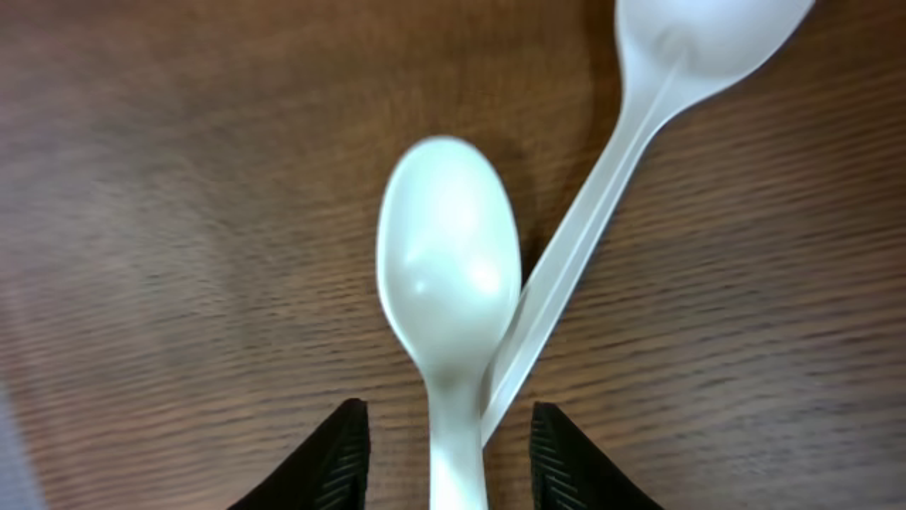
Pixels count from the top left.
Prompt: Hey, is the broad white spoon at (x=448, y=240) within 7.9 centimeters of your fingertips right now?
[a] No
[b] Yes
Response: [b] Yes

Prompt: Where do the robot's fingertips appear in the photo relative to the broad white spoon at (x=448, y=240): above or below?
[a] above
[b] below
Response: [b] below

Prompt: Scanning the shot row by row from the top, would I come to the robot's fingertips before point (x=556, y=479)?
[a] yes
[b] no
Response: [a] yes

